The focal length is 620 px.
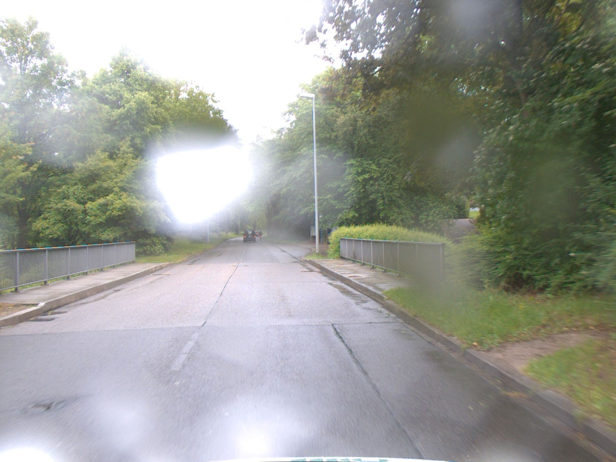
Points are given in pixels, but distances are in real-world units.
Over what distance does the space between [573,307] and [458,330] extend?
1862mm

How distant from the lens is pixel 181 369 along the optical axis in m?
6.90

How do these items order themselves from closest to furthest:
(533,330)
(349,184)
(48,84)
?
(533,330), (48,84), (349,184)

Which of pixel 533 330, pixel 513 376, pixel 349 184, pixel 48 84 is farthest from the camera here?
pixel 349 184

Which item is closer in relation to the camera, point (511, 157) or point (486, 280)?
point (511, 157)

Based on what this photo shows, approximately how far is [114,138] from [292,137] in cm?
1169

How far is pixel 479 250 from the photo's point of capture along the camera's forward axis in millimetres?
12331

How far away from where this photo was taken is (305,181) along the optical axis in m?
39.0

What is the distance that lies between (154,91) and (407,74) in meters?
32.3

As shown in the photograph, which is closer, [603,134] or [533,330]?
[533,330]

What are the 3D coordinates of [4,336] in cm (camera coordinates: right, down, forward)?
(-491, 163, 1006)

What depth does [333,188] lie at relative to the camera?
38534mm

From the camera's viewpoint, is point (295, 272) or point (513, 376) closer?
point (513, 376)

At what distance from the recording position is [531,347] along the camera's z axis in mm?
7473

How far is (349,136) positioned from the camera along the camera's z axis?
122ft

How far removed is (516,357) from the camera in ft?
23.4

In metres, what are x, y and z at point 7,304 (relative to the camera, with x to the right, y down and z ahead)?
(-6.24, 1.46, 12.90)

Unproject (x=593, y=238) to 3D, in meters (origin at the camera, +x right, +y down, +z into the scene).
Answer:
(3.92, 0.10, 8.56)

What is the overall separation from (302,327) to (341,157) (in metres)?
29.6

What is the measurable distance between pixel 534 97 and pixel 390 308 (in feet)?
15.3

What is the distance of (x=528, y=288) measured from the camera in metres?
11.6

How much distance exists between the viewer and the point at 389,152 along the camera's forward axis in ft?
119

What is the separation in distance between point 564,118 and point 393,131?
28.6m
